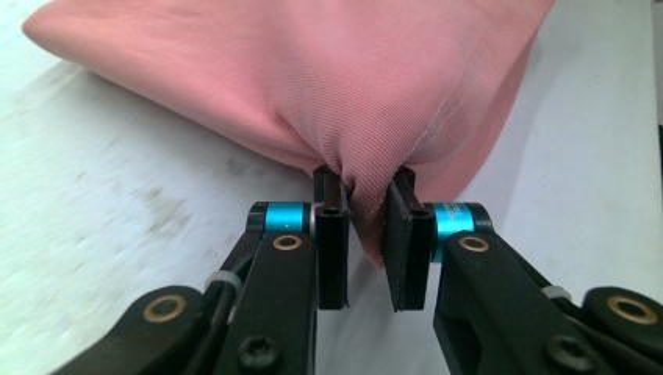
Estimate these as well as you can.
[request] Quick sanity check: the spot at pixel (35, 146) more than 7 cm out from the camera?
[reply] Yes
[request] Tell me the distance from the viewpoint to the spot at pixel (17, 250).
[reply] 11.6 cm
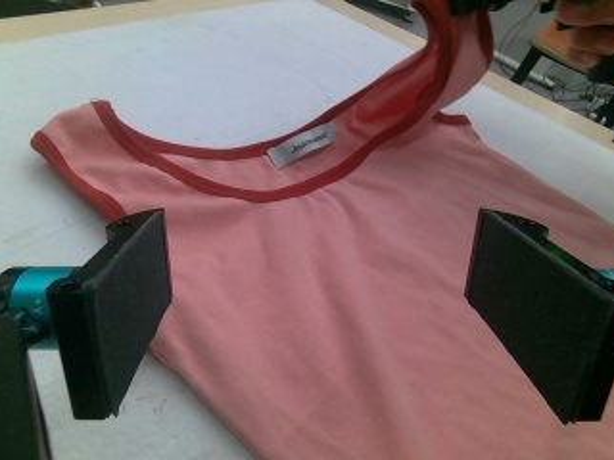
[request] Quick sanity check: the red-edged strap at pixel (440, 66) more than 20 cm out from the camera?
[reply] Yes
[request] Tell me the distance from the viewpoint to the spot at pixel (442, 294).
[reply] 24.1 cm
